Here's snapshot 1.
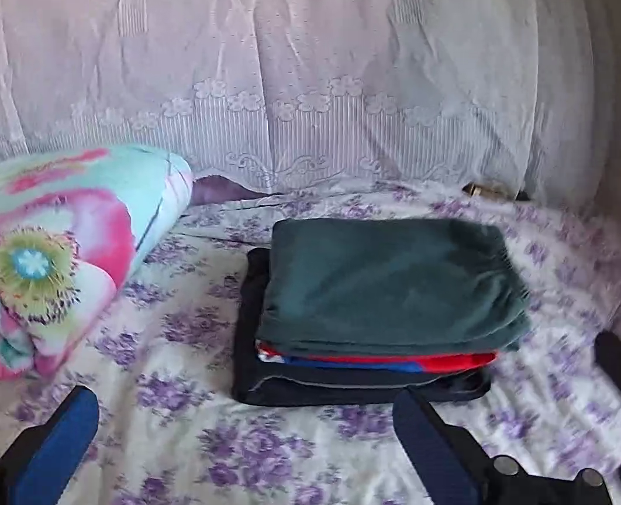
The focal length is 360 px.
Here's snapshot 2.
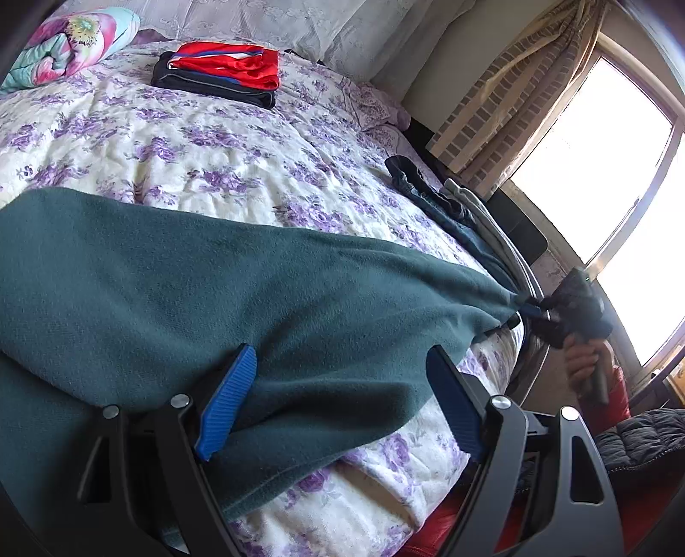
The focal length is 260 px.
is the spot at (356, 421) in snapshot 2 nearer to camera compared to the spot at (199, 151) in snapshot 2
Yes
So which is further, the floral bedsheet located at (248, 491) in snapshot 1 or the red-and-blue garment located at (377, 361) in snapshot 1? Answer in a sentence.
My answer is the red-and-blue garment.
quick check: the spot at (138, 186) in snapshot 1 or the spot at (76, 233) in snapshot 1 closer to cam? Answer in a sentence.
The nearer one is the spot at (76, 233) in snapshot 1.
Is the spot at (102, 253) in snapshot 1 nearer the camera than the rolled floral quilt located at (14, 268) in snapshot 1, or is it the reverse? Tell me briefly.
The rolled floral quilt located at (14, 268) in snapshot 1.
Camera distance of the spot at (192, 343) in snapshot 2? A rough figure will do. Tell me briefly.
Maybe 9 centimetres.
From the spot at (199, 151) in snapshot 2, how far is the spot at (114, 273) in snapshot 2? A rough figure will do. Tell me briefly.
Straight line: 16 centimetres.
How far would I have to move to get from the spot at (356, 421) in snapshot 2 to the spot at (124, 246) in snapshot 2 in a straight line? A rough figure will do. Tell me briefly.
13 centimetres
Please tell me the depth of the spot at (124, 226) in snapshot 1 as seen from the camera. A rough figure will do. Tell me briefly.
Looks like 34 centimetres.
